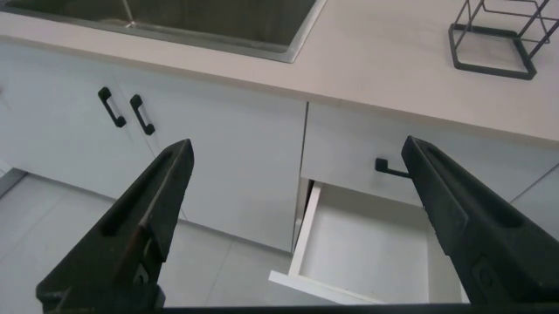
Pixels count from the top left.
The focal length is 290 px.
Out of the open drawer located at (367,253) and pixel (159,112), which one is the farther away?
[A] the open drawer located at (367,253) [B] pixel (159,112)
A
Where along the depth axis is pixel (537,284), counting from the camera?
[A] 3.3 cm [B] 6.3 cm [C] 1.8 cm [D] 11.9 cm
B
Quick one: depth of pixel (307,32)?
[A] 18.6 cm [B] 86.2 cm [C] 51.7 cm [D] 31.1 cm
C
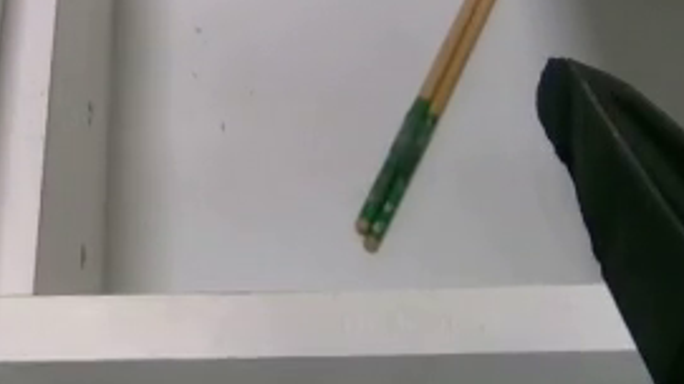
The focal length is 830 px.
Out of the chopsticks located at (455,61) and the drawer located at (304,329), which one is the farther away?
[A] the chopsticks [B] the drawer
A
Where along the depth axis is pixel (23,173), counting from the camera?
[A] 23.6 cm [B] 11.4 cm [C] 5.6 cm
A
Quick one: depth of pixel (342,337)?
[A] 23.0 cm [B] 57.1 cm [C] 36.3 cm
A
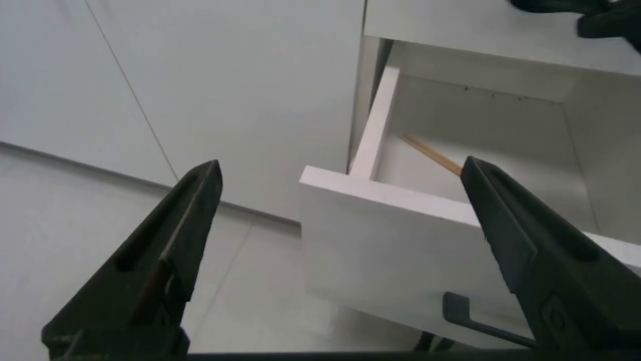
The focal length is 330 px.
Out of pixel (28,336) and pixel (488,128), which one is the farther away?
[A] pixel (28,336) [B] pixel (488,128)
A
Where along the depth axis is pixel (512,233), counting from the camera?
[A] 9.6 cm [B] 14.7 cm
A
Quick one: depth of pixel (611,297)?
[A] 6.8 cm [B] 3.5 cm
A
